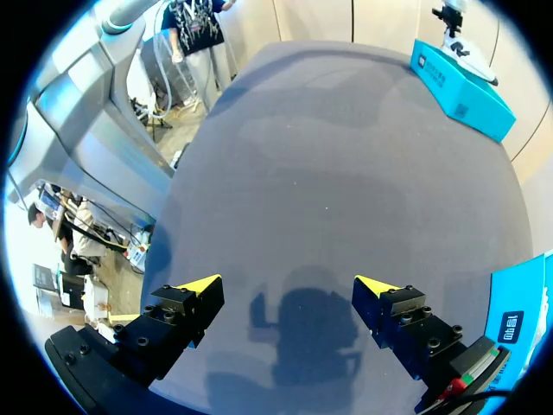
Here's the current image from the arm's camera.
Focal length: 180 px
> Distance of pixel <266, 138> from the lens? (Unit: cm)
31.7 centimetres.
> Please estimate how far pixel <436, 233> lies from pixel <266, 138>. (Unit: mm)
334 millimetres.
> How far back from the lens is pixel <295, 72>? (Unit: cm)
42.0 centimetres.
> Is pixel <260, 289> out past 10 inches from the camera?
Nope.
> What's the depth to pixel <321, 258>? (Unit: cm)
22.5 centimetres.
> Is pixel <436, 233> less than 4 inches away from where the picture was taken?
Nope.
